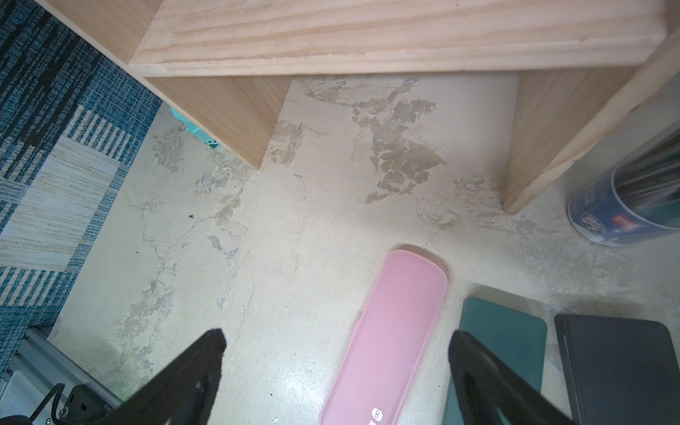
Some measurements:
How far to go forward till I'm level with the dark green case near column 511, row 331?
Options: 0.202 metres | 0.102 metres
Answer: 0.102 metres
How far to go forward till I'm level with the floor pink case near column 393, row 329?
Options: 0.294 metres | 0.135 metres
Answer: 0.135 metres
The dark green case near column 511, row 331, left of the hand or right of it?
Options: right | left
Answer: right
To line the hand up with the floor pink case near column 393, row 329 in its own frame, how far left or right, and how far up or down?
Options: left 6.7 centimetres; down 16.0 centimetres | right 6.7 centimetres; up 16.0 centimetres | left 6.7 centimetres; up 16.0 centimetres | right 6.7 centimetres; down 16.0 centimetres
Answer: right 6.7 centimetres; down 16.0 centimetres
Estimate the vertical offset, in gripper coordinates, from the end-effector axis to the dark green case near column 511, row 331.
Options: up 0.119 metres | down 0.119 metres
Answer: down 0.119 metres
